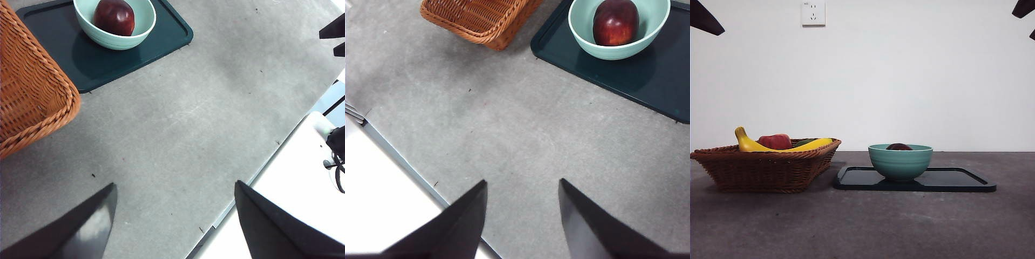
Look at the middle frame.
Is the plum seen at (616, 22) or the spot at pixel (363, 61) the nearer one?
The closer one is the plum seen at (616, 22).
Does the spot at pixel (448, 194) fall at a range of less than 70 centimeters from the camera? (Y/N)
Y
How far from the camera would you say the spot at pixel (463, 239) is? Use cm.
I'd say 8.7 centimeters.
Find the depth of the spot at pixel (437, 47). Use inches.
That's 18.4 inches.
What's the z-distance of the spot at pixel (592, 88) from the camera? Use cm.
I'd say 34.1 centimeters.
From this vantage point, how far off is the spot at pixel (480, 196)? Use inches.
It's 4.2 inches away.
